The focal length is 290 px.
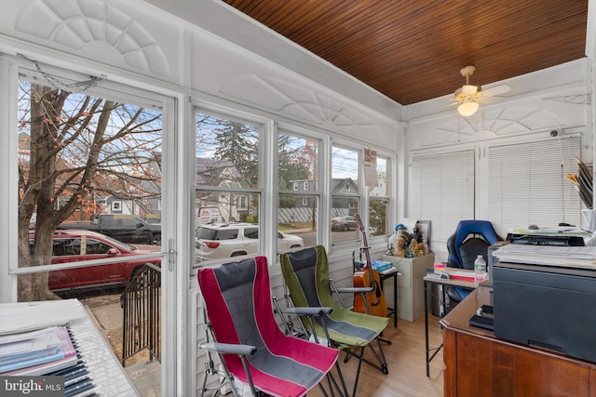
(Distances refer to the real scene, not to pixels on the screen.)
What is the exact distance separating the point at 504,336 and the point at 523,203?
3.02 meters

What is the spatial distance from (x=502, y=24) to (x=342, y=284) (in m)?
2.98

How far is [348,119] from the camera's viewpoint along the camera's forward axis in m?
3.62

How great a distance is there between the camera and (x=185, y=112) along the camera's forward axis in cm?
209

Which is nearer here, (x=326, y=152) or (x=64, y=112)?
(x=64, y=112)

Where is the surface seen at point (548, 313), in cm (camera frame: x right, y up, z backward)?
(94, -43, -109)

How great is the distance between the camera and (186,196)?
2.09m

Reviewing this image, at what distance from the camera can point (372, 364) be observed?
260 centimetres

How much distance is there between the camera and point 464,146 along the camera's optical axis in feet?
13.0

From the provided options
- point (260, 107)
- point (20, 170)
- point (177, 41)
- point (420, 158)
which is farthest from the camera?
point (420, 158)

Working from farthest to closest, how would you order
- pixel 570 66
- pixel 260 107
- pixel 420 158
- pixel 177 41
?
pixel 420 158, pixel 570 66, pixel 260 107, pixel 177 41

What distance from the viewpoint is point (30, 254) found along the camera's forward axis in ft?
5.23

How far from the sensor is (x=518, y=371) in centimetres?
117

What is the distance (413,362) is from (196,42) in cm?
330

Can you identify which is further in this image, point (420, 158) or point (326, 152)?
point (420, 158)

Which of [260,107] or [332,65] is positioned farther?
[332,65]

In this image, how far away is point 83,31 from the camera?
1671 millimetres

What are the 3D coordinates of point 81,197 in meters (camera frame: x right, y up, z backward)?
(-1.31, 0.01, -1.76)

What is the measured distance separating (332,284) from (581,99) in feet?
11.0

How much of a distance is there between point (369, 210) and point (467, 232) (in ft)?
4.08

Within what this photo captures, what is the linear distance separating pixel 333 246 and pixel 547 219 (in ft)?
8.10

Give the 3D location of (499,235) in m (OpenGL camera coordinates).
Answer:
(2.54, -0.47, -3.66)

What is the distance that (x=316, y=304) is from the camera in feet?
8.70
